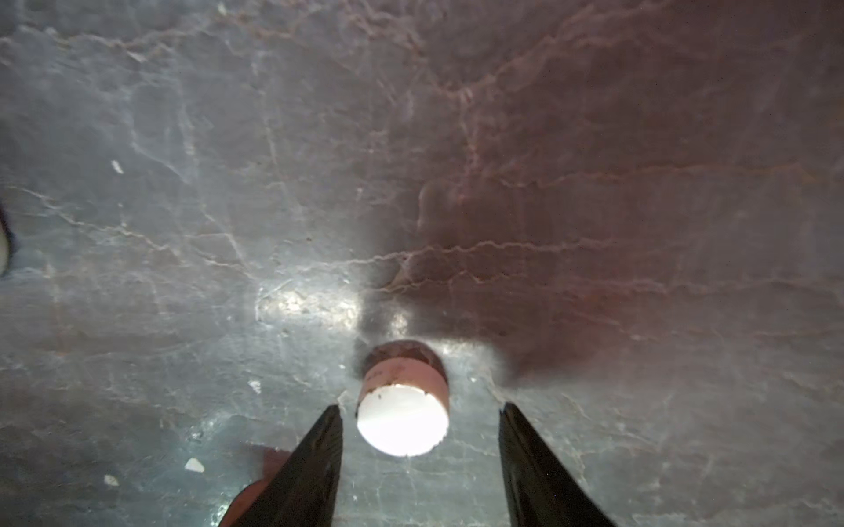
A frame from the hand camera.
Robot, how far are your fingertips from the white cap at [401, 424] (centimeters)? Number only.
0.7

